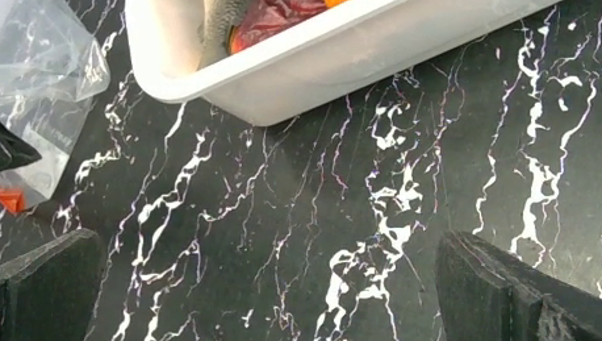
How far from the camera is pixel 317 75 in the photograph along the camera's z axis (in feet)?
1.489

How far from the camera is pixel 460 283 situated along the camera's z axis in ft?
0.417

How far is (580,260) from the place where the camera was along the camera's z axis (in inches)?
16.06

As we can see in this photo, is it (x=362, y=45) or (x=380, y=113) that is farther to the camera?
(x=380, y=113)

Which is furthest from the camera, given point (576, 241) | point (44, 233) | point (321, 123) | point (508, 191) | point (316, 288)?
point (44, 233)

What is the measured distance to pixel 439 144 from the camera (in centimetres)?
47.5

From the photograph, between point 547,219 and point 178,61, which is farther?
point 178,61

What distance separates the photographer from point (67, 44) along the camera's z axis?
0.697 metres

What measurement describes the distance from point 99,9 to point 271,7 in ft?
1.082

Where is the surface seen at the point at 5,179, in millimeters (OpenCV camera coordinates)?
(-344, 11, 659)

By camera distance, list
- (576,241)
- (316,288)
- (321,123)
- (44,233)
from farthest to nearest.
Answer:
(44,233) → (321,123) → (316,288) → (576,241)

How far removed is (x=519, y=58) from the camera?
1.537ft

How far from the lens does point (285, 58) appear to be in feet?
1.357

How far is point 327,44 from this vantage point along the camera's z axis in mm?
408

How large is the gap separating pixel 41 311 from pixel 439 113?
1.360 feet

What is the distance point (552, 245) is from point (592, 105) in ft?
0.367

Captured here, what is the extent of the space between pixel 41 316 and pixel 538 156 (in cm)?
40.6

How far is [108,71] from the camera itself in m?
0.656

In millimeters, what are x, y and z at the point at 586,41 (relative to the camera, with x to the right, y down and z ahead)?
(226, -102, 450)

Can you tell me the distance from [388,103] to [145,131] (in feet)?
0.871

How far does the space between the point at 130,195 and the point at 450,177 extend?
325 millimetres

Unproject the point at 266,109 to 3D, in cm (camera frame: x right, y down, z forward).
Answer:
(-3.0, -5.2, 49.5)

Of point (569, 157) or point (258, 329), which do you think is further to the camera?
point (258, 329)
